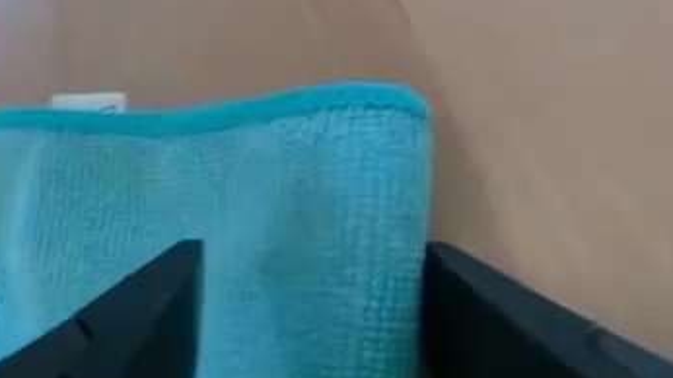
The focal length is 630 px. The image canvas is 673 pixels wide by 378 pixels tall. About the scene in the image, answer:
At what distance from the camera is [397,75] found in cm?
12.6

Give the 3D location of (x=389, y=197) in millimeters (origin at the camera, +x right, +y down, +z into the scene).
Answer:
(8, 1, 107)

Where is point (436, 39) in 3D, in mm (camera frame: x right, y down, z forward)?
(19, -29, 125)

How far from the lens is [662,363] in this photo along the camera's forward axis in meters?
0.07

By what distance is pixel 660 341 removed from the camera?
0.315 feet

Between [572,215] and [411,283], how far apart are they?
2.8cm

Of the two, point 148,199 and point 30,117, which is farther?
point 30,117

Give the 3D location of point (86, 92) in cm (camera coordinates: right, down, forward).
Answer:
(-6.7, -2.6, 16.1)

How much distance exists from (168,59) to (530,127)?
0.289ft

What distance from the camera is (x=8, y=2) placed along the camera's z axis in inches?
7.49

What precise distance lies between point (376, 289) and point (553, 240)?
2.9 centimetres

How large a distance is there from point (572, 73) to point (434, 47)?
2.6 cm

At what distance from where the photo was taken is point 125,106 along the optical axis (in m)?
0.15

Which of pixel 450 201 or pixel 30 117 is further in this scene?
pixel 30 117

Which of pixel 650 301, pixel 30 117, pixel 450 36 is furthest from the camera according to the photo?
pixel 30 117

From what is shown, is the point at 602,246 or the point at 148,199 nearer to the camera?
the point at 602,246

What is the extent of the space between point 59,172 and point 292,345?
0.239 feet

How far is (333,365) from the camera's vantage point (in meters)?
0.10

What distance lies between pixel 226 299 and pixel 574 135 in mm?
66

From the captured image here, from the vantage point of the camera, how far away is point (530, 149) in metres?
0.11

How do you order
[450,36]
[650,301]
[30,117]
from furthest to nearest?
1. [30,117]
2. [450,36]
3. [650,301]

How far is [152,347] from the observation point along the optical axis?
68 millimetres

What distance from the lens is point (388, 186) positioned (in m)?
0.11
